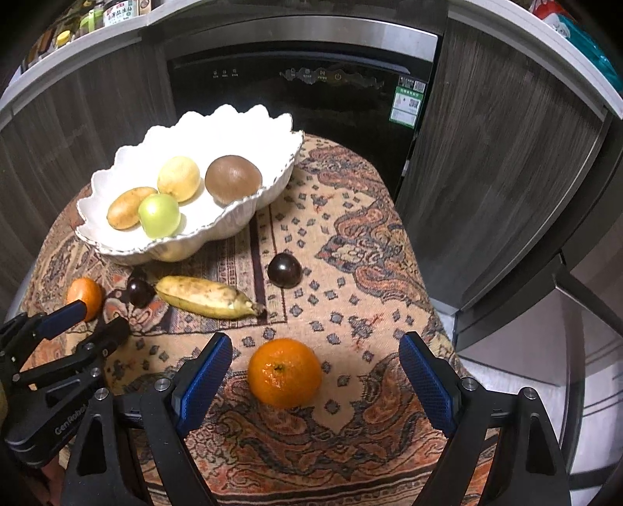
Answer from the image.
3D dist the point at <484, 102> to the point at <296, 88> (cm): 32.2
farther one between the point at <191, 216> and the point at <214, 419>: point at <191, 216>
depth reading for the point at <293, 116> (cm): 39.8
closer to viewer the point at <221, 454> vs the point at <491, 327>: point at <221, 454>
